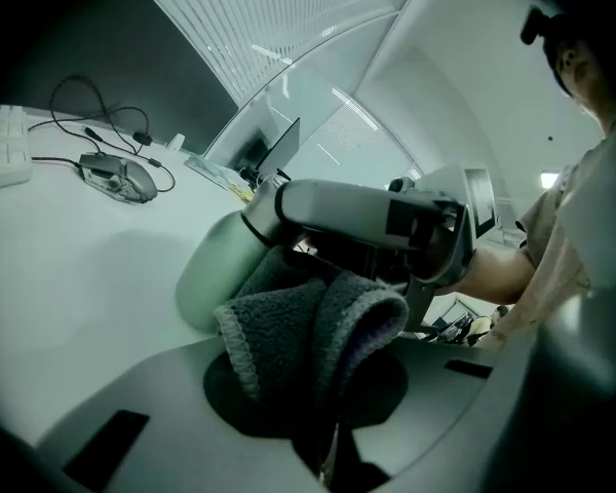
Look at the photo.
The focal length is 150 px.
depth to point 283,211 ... 7.9 cm
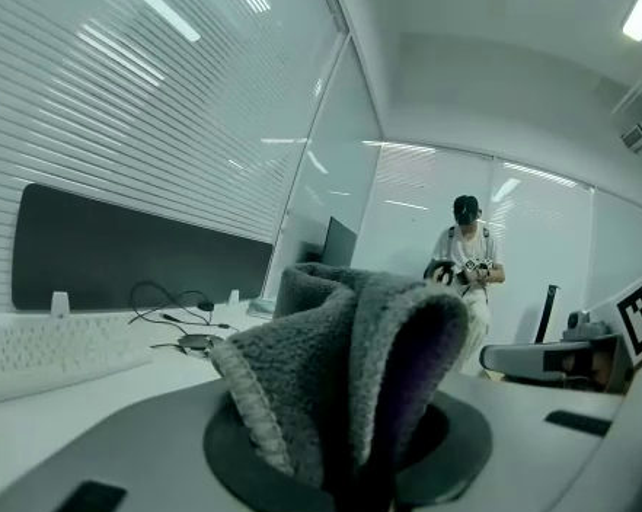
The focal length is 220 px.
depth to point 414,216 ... 197.9 cm
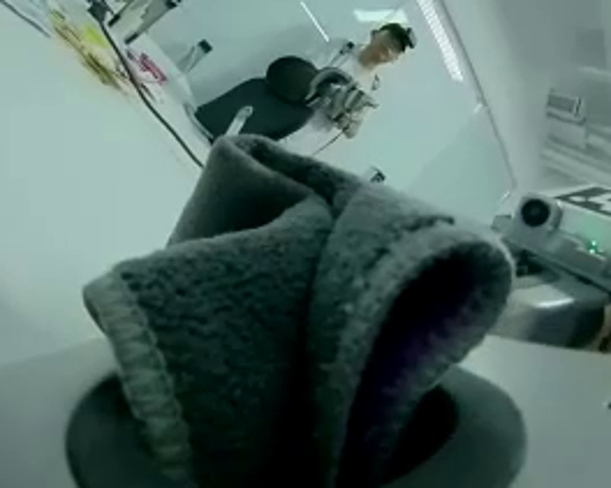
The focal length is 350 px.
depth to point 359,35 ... 184.5 cm
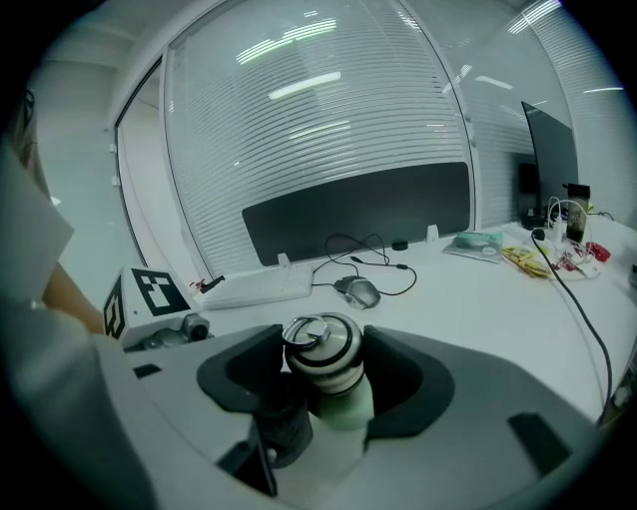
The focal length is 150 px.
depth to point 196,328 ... 11.1 cm
